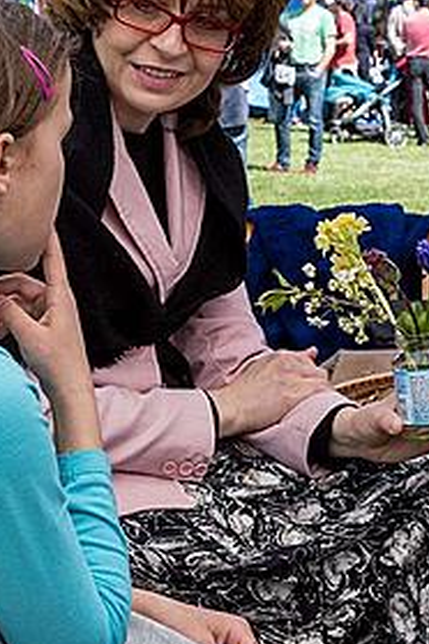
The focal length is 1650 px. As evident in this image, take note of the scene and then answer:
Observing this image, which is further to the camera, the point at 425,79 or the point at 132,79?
the point at 425,79

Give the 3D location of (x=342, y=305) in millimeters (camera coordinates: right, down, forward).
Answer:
(236, -30, 3055)

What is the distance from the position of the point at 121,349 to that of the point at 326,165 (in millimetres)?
11830

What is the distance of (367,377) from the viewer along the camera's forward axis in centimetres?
293

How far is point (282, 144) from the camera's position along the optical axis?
45.7 feet

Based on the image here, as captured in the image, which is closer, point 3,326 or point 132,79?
point 3,326

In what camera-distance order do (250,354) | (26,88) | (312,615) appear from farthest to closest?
(250,354), (312,615), (26,88)

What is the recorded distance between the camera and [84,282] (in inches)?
100

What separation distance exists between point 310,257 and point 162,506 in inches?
50.3

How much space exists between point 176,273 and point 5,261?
0.96 metres

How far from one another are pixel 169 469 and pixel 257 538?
0.18 metres

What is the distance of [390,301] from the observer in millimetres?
2676

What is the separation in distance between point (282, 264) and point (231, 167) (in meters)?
0.81

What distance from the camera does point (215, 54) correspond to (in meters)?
2.62

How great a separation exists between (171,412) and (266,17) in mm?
665

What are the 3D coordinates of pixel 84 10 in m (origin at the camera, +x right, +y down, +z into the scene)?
(-0.21, -0.50, 2.60)

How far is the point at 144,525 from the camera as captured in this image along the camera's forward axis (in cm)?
239

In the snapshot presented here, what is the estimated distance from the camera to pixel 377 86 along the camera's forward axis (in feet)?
59.3

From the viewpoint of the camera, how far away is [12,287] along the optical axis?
1.91m

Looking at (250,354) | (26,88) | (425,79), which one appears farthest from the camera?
(425,79)

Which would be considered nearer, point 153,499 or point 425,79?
point 153,499

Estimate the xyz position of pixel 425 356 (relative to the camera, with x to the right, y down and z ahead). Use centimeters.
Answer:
(32, 5, 250)

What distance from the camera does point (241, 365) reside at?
9.14 ft
